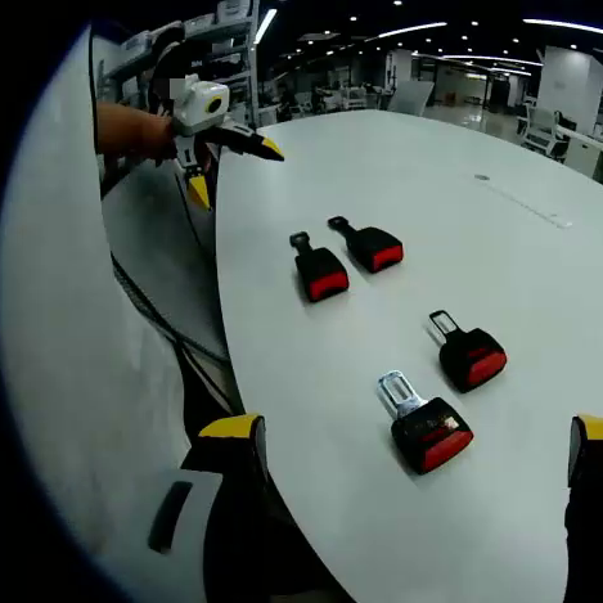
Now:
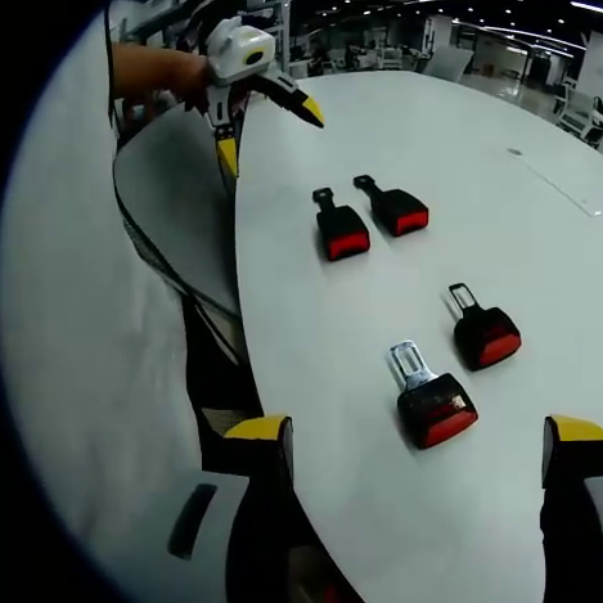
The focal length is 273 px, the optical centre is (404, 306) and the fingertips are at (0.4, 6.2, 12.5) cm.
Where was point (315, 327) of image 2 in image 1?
[303, 366]
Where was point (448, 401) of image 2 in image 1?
[441, 424]
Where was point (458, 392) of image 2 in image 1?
[450, 414]
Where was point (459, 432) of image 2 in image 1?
[457, 453]
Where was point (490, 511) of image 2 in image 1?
[498, 524]
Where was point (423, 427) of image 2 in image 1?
[419, 452]
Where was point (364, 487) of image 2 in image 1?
[366, 517]
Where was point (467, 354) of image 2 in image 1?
[454, 377]
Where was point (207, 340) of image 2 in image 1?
[199, 387]
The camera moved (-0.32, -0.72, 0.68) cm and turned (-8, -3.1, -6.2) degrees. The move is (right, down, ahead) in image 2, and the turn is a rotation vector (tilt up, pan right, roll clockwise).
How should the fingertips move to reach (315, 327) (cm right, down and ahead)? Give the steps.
Same point in image 1: (303, 366)
Lens distortion: too large to triangulate
Depth by eye ≈ 24.8 cm
Right of the camera ≈ -8.4 cm
Down from the camera ≈ 1.9 cm
Offset = (right, down, depth) − fingertips = (-8.4, 1.9, 24.8) − (0.4, 6.2, 12.5) = (-8.8, -4.3, 12.3) cm
Is that point where the fingertips would close? no
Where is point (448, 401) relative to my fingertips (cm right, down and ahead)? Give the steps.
Same point in image 1: (441, 424)
Lens distortion: too large to triangulate
Depth by eye ≈ 19.5 cm
Right of the camera ≈ 3.3 cm
Down from the camera ≈ 7.2 cm
Offset = (right, down, depth) − fingertips = (3.3, 7.2, 19.5) − (0.4, 6.2, 12.5) = (2.9, 1.0, 7.0) cm
Is that point where the fingertips would close? no
